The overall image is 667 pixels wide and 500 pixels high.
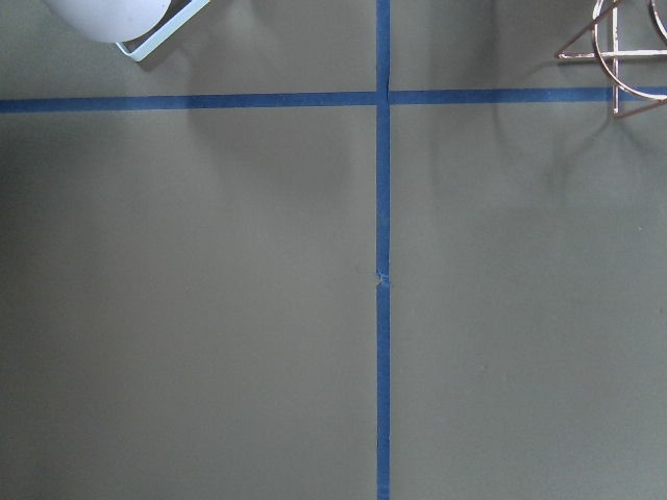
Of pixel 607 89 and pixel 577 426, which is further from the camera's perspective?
pixel 577 426

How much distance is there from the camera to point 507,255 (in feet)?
1.197

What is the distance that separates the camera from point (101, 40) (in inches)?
11.03

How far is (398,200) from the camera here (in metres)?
0.365

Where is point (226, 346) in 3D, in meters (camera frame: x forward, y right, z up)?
(0.381, -0.084, -0.074)

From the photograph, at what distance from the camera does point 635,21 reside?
345 mm

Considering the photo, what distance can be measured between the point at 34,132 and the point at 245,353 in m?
0.236

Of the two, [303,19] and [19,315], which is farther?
[19,315]

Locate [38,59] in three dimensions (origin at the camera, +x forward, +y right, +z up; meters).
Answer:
(0.368, -0.226, 0.147)

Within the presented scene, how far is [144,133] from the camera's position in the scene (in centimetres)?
36.9

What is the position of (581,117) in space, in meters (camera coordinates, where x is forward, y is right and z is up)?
(0.353, 0.180, 0.099)

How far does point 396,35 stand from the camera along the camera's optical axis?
1.163 ft

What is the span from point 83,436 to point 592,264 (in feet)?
1.385

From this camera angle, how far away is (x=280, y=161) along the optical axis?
0.366 meters

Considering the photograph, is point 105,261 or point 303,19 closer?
point 303,19

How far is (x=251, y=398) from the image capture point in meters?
0.384

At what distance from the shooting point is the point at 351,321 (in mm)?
375

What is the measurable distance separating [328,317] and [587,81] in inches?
10.13

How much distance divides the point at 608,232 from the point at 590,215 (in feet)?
0.062

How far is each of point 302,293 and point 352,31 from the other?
0.650 ft

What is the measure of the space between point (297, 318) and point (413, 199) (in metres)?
0.127
